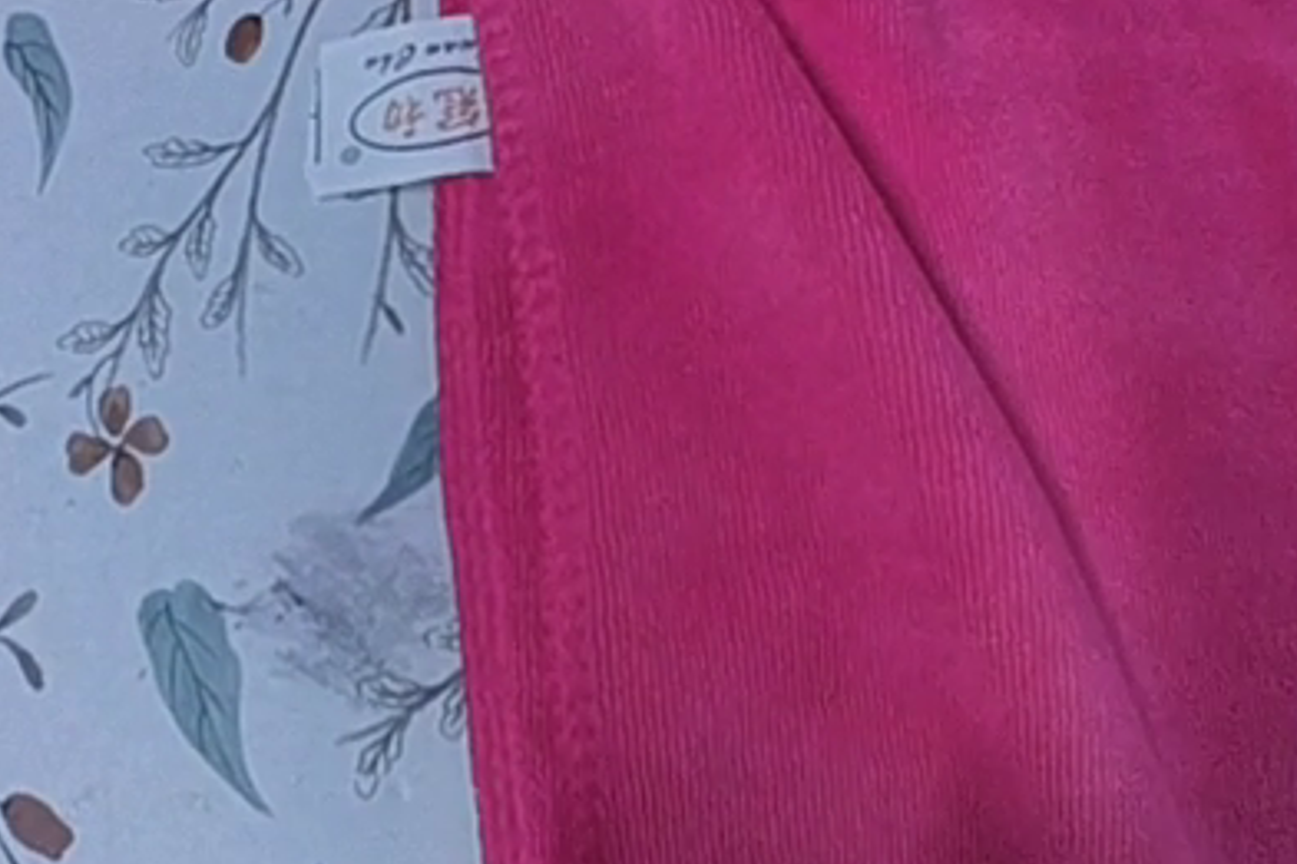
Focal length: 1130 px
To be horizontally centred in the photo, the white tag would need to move right.
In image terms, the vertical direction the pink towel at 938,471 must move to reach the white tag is up.
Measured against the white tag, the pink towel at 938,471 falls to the right in the image.
